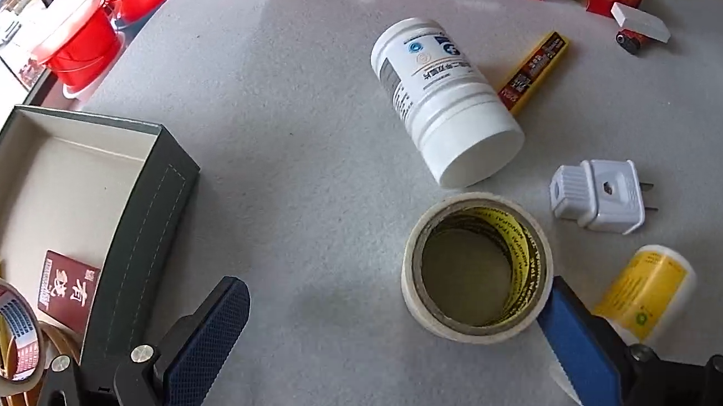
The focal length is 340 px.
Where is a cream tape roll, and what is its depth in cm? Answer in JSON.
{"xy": [478, 268], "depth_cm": 12.7}
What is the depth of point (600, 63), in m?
0.182
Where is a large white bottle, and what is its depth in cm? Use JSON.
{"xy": [444, 99], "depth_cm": 11.8}
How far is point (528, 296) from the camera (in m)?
0.097
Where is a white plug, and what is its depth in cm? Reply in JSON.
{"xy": [600, 196], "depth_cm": 12.3}
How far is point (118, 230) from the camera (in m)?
0.094
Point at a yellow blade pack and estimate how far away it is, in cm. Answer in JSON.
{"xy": [536, 71], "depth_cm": 16.4}
